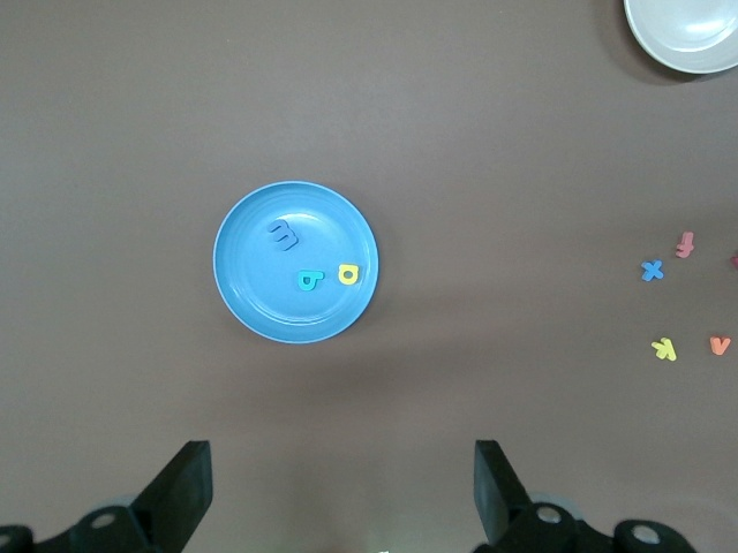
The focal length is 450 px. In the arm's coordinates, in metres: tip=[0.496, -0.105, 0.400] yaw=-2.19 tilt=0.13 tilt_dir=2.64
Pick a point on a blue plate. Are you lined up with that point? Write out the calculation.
Blue plate: pixel (295, 258)
Going straight down, the gripper lands at: (358, 262)
Error right in the image ≈ -0.078 m
Error up in the image ≈ 0.007 m
Image right, in the arm's axes = (cos(yaw), sin(yaw)) = (cos(-2.19), sin(-2.19)) = (-0.580, -0.814)
Image up, in the arm's axes = (-sin(yaw), cos(yaw)) = (0.814, -0.580)
Move = error right × image right + error up × image up = -0.078 × (-0.580, -0.814) + 0.007 × (0.814, -0.580) = (0.051, 0.059) m
Target = tip + move = (0.496, -0.105) + (0.051, 0.059) = (0.547, -0.046) m
Distance to move = √(0.051² + 0.059²) = 0.078 m
Lined up (within 0.02 m)? 0.078 ≥ 0.02, so no
